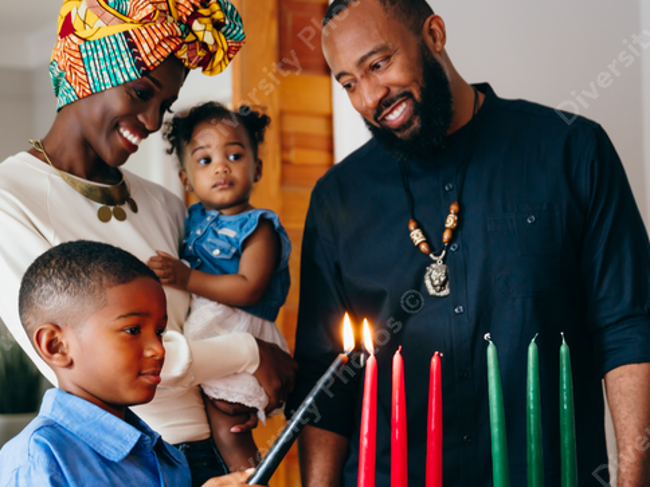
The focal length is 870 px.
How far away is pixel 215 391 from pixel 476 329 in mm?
440

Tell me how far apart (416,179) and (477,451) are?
477 millimetres

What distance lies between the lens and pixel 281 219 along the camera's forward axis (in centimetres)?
252

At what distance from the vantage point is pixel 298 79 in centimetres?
254

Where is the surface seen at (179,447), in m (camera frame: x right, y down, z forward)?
(-0.23, 0.33, 1.39)

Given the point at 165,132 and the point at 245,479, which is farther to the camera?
the point at 165,132

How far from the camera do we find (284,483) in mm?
2551

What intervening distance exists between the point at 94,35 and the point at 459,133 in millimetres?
634

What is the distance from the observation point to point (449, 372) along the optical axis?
1.44m

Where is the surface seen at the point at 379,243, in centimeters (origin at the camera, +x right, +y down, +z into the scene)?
(9, 0, 151)

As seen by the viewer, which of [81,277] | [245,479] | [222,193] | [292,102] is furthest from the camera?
[292,102]

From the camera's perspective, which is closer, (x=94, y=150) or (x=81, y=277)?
(x=81, y=277)

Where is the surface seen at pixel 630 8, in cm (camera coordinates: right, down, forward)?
(99, -76, 281)

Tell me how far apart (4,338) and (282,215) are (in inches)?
183

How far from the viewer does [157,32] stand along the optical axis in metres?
1.29

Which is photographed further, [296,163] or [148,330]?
[296,163]

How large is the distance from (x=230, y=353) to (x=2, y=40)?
596cm

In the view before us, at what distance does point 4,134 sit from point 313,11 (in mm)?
4823

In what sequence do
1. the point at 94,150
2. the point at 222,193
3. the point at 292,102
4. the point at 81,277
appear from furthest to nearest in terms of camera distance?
the point at 292,102
the point at 222,193
the point at 94,150
the point at 81,277

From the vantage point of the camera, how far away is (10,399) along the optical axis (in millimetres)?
6210

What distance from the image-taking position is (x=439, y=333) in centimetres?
144

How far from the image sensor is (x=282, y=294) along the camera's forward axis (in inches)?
69.1

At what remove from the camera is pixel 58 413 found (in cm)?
98
